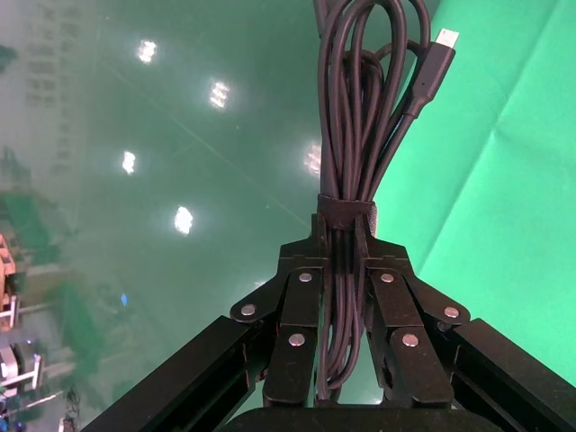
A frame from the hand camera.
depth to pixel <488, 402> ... 3.5 inches
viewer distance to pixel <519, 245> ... 11.3 inches
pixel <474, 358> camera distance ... 3.6 inches
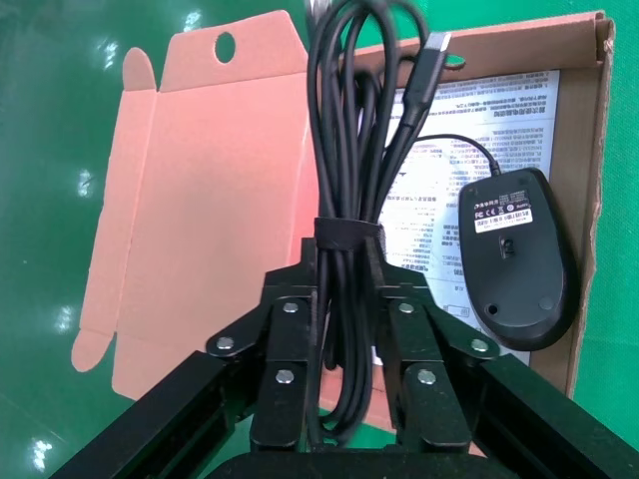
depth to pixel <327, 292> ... 6.2 inches
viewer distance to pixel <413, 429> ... 3.3 inches
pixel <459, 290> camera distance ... 10.6 inches
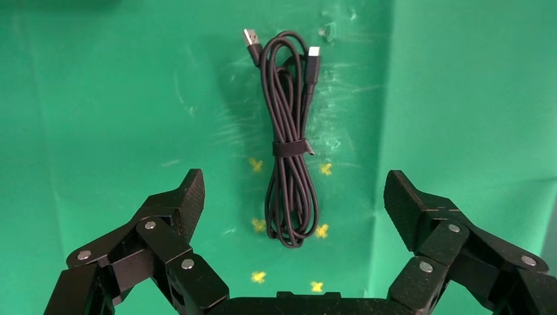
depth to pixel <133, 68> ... 10.2 inches
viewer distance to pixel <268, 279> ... 11.7 inches
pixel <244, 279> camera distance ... 11.8 inches
